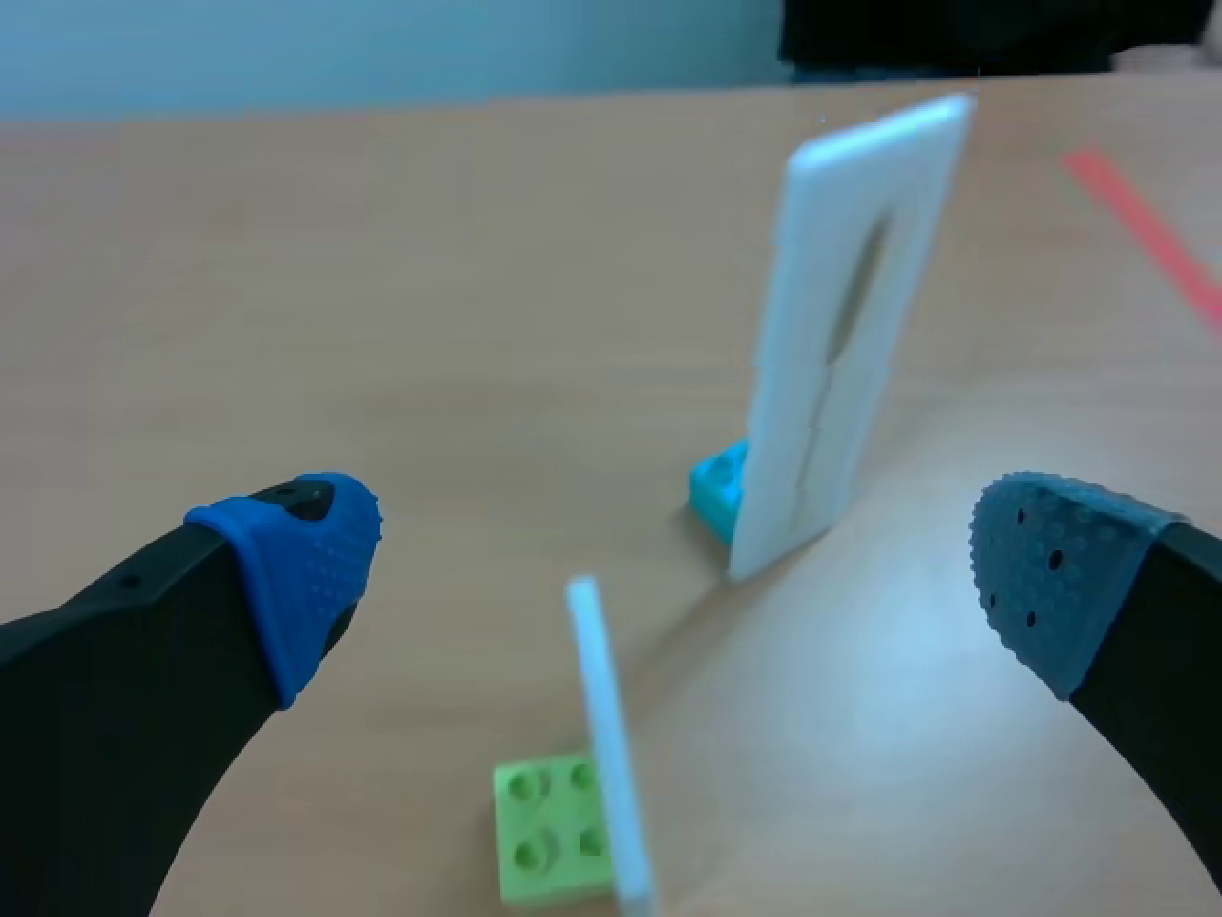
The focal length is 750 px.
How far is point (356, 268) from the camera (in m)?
0.366
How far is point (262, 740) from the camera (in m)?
0.224
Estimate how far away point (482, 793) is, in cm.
21.4
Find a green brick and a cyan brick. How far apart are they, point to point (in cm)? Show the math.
Green brick: pixel (545, 833), depth ≈ 19.9 cm
Cyan brick: pixel (720, 488), depth ≈ 25.2 cm
Gap in the image plane ≈ 10.6 cm
Depth gap = 25.2 - 19.9 = 5.3 cm
Total distance = sqrt(gap in the image plane^2 + depth gap^2) = sqrt(10.6^2 + 5.3^2) = 11.9 cm
